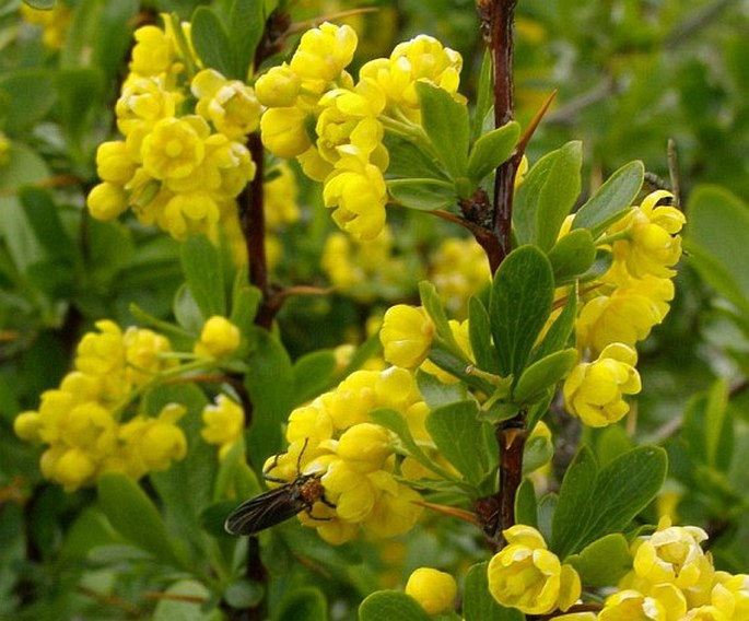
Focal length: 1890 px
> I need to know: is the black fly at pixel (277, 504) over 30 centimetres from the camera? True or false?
False
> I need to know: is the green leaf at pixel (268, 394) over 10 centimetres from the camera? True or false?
True
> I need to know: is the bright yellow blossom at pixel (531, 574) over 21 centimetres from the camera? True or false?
False
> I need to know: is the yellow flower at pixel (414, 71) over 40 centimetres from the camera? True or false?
False
